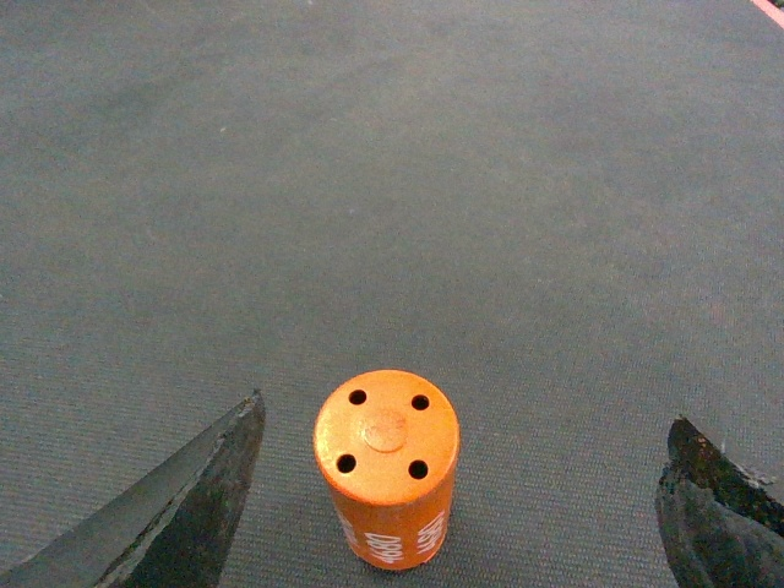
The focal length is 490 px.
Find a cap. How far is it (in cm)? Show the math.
Position in the image: (385, 459)
Edge pixels: (320, 469), (455, 469)
Size in the image = 455 - 320 = 135 px
Real size ≈ 3.9 cm
Depth = focal length * real size / size in the image = 490 * 3.9 / 135 = 14.2 cm
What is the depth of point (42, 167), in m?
0.42
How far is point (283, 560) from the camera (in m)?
0.20
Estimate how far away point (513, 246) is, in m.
0.34
